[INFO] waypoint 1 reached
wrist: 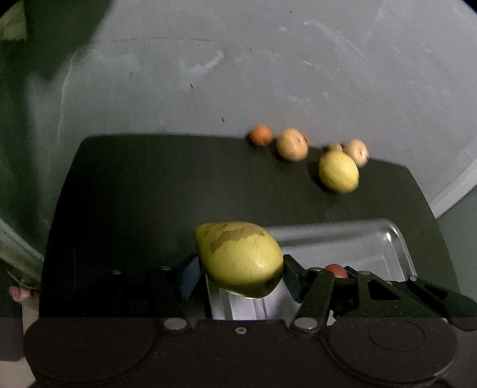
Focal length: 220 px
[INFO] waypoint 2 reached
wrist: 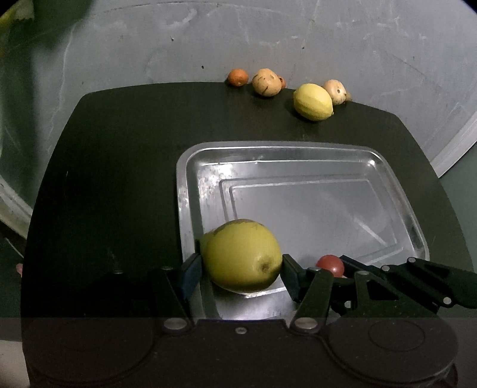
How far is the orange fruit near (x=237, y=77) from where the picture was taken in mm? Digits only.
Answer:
305
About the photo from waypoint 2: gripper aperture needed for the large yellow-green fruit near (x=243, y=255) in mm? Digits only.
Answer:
50
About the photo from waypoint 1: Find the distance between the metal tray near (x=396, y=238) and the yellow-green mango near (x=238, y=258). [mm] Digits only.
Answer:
287
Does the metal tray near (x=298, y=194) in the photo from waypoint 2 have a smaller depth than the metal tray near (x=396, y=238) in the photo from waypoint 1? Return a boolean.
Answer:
true
